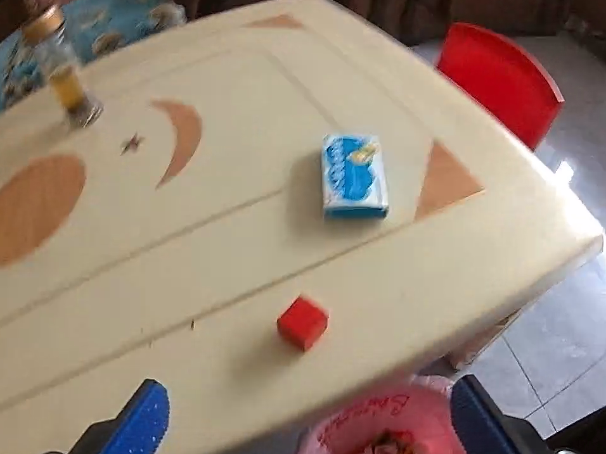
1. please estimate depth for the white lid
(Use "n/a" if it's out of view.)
n/a
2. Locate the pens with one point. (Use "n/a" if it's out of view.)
n/a
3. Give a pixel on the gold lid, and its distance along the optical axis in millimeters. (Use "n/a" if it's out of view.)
x=43, y=25, 335 mm
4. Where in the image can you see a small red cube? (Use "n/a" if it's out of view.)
x=302, y=322
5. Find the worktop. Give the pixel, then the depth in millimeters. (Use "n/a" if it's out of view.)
x=218, y=227, 383 mm
